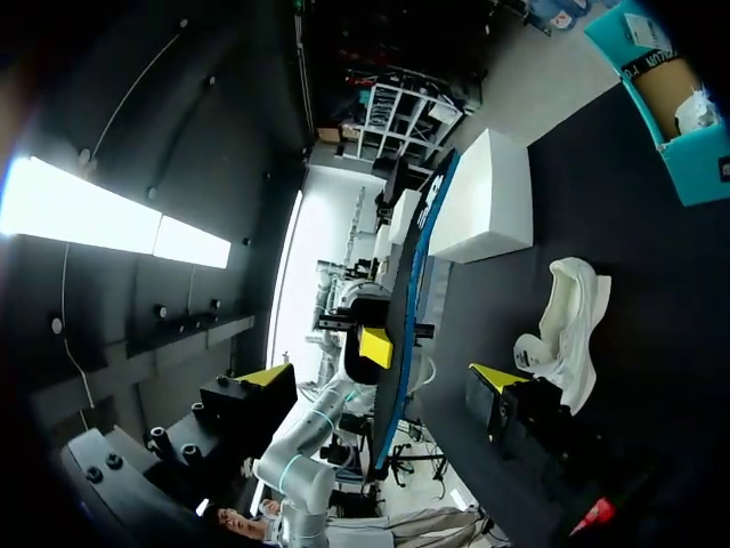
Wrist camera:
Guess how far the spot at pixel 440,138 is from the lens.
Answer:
3.4 m
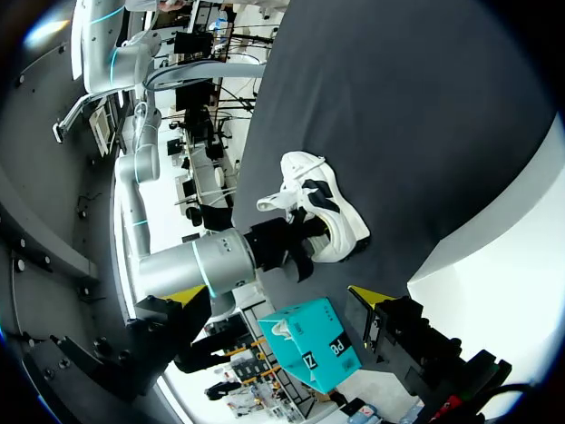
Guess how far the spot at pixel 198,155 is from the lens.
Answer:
4.2 m
